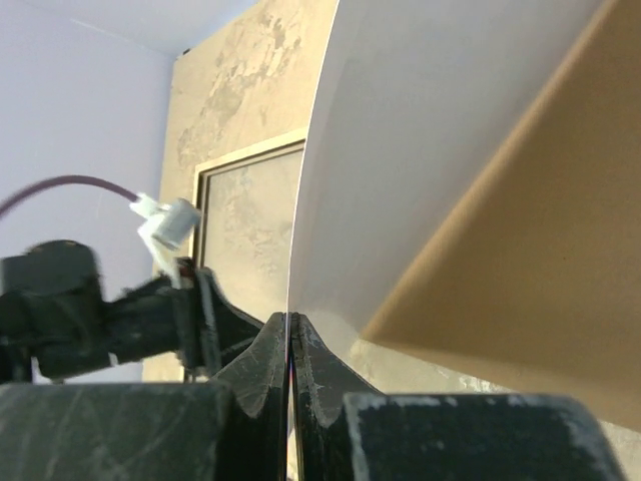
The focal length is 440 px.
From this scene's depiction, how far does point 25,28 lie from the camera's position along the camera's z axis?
2.467ft

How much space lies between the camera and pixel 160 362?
0.813 m

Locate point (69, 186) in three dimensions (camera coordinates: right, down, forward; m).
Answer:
(-0.483, -0.103, 0.807)

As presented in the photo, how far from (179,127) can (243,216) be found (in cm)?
33.3

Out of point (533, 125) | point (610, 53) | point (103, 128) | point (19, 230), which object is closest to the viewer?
point (610, 53)

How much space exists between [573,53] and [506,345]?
21.5 cm

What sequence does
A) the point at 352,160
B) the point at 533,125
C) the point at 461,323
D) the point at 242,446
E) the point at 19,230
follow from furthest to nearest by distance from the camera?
the point at 19,230
the point at 461,323
the point at 533,125
the point at 352,160
the point at 242,446

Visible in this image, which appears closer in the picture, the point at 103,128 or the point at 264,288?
the point at 264,288

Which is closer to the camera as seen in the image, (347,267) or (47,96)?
(347,267)

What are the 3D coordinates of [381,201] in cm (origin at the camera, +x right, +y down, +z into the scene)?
(2.3, -1.5, 17.2)

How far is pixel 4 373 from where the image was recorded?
0.975 feet

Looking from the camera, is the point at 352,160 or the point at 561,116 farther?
the point at 561,116

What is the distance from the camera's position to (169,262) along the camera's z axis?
1.193ft

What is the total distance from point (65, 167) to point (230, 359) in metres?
0.634

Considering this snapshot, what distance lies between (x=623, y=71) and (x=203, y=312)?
35.4cm

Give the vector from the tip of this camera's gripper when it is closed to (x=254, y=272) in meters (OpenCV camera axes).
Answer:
(-0.082, 0.016, 0.458)

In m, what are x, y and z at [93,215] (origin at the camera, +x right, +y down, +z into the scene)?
(-0.451, -0.049, 0.837)

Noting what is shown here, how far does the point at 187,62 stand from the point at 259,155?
1.253ft

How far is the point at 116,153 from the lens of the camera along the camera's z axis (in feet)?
2.829

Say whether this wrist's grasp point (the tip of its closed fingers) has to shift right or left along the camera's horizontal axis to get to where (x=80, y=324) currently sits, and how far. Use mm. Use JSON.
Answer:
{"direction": "left", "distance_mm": 168}

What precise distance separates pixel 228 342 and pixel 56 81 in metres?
0.697

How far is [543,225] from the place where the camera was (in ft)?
1.065

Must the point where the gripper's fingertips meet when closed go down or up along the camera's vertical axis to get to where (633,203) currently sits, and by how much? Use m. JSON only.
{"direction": "up", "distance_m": 0.051}

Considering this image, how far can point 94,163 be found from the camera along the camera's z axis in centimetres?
83.6

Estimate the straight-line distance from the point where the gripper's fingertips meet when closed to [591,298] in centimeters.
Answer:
24.3

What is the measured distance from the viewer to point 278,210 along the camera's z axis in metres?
0.576

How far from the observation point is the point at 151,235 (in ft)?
1.162
